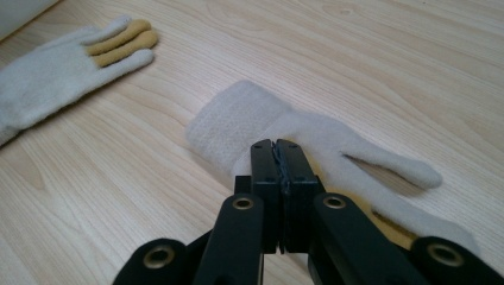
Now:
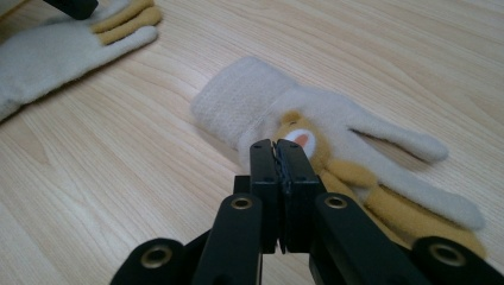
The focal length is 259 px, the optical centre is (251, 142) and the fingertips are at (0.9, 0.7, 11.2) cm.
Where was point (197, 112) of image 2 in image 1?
[192, 138]
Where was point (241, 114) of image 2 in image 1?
[235, 141]
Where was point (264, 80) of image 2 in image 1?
[258, 105]
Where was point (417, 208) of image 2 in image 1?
[412, 237]
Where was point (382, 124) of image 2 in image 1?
[375, 149]
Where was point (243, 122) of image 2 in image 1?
[236, 150]
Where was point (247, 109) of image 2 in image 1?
[241, 136]
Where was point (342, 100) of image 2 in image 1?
[336, 125]
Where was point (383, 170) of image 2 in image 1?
[377, 197]
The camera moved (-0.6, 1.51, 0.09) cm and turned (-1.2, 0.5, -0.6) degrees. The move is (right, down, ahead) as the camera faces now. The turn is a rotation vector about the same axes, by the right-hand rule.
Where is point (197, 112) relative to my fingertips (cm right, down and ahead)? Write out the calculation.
Same point in image 1: (192, 138)
Lens distortion: small
With the camera's turn undone = (192, 138) rotated by (1.2, -0.5, 0.6) degrees = (190, 132)
Disparity in y = 132 - 112 = 20 px
Pixels from centre = 132 - 142 = -10 px
Depth = (focal length * move down - pixels from centre * move ahead) / disparity = (259 * 1.51 - (-10) * 0.09) / 20 = (391.09 - (-0.9)) / 20 = 391.99 / 20 = 19.6 cm
Right of the camera = (x - centre x) * depth / focal length = (197 - 251) * 19.6 / 259 = -4.1 cm
Down from the camera = (y - centre y) * depth / focal length = (112 - 142) * 19.6 / 259 = -2.3 cm
From the fingertips = (right, down, depth) - fingertips = (-4.1, -2.3, 19.6) - (0.9, 0.7, 11.2) = (-5.0, -3.0, 8.4) cm
If I closed now, would that point be between the fingertips? no
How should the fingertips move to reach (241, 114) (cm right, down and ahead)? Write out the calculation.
Same point in image 1: (235, 141)
Lens distortion: small
With the camera's turn undone = (235, 141) rotated by (1.2, -0.5, 0.6) degrees = (233, 135)
Disparity in y = 135 - 114 = 21 px
Pixels from centre = 135 - 142 = -7 px
Depth = (focal length * move down - pixels from centre * move ahead) / disparity = (259 * 1.51 - (-7) * 0.09) / 21 = (391.09 - (-0.63)) / 21 = 391.72 / 21 = 18.7 cm
Right of the camera = (x - centre x) * depth / focal length = (241 - 251) * 18.7 / 259 = -0.7 cm
Down from the camera = (y - centre y) * depth / focal length = (114 - 142) * 18.7 / 259 = -2.0 cm
From the fingertips = (right, down, depth) - fingertips = (-0.7, -2.0, 18.7) - (0.9, 0.7, 11.2) = (-1.6, -2.7, 7.5) cm
If I closed now, would that point be between the fingertips? no
